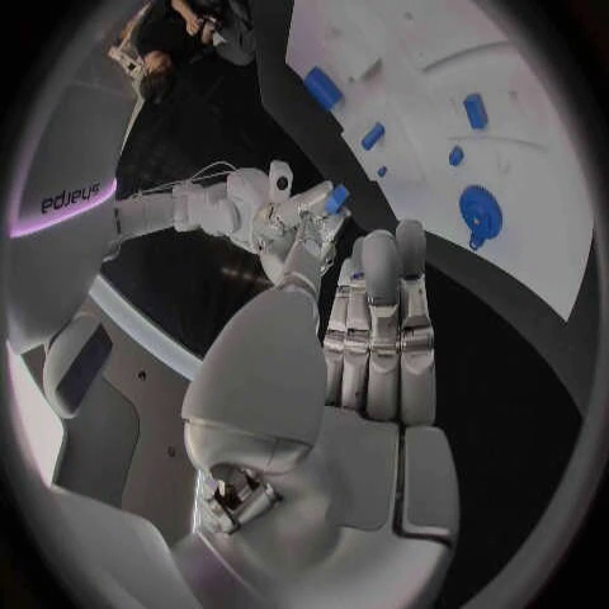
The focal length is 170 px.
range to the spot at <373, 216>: 0.546 m
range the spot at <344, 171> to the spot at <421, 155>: 0.342 m
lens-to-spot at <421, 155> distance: 0.173 m
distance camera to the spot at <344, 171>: 0.470 m
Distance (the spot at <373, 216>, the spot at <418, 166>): 0.364 m
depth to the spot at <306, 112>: 0.335 m
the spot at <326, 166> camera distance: 0.547 m
